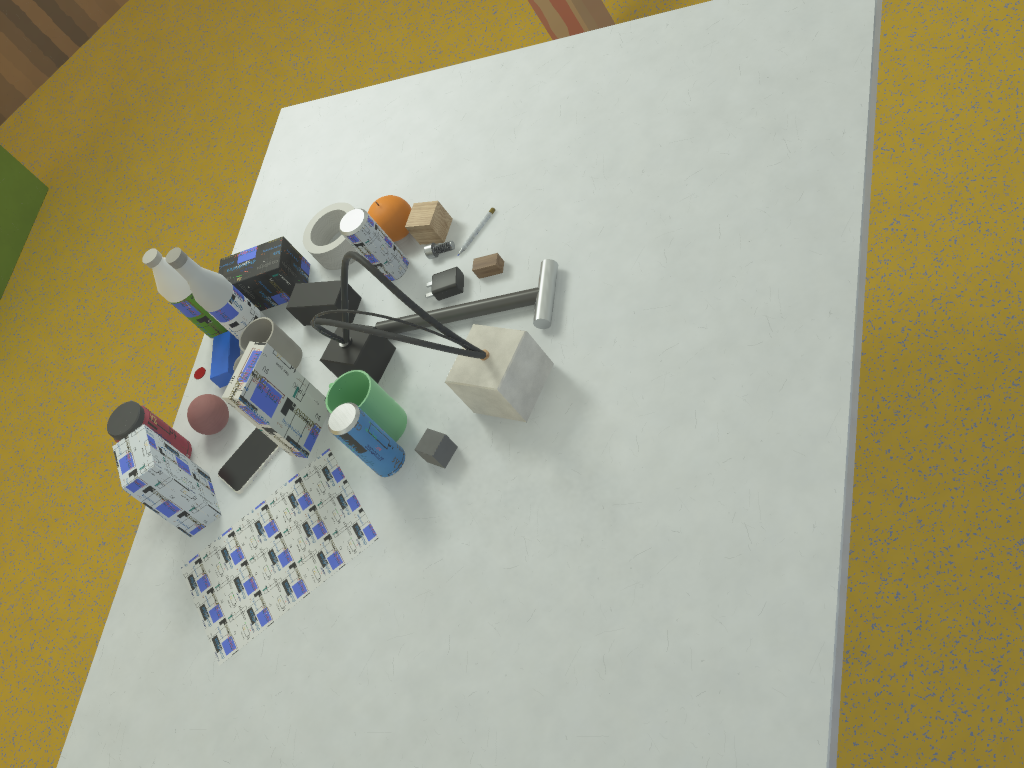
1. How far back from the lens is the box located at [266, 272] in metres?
It's 2.34 metres away.
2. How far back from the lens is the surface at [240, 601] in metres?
It's 2.08 metres away.
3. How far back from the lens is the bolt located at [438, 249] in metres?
It's 2.26 metres away.
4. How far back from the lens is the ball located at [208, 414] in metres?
It's 2.26 metres away.
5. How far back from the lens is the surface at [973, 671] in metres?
It's 2.38 metres away.
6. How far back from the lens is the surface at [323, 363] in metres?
It's 2.19 metres away.
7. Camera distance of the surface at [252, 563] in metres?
I'd say 2.11 metres.
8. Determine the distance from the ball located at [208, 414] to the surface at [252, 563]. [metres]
Roughly 0.28 metres.
